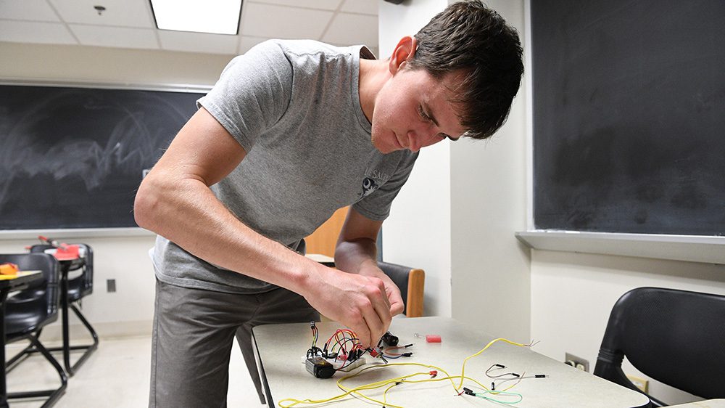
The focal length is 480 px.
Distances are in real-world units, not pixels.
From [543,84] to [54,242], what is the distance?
3.67 meters

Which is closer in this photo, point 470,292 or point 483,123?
point 483,123

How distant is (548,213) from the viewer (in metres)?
1.99

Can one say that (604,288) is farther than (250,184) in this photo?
Yes

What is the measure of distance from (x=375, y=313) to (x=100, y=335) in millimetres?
4085

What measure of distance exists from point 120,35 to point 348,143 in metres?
3.54

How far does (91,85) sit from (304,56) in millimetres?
3837

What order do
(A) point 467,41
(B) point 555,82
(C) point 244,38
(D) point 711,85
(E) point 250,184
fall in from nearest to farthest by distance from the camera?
(A) point 467,41, (E) point 250,184, (D) point 711,85, (B) point 555,82, (C) point 244,38

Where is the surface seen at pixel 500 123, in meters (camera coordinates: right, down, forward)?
(0.26, -0.15, 0.91)

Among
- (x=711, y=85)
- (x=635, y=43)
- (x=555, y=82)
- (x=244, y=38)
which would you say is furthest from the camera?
(x=244, y=38)

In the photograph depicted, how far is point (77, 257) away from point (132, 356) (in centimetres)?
82

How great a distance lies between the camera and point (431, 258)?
7.09 feet

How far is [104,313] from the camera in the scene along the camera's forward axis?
13.3 feet

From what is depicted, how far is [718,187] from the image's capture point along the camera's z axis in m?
1.32

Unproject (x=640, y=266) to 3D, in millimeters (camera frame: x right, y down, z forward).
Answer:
(899, 200, 1560)

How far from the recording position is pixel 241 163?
1.08 metres

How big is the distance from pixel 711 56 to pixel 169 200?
56.7 inches

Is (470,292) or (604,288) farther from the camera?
(470,292)

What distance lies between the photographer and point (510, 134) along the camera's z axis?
2084 mm

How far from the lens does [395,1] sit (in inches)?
94.8

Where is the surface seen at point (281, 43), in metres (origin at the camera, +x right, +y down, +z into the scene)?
(-0.16, -0.32, 0.96)

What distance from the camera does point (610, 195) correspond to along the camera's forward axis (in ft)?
5.48

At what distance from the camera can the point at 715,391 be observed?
3.48 feet
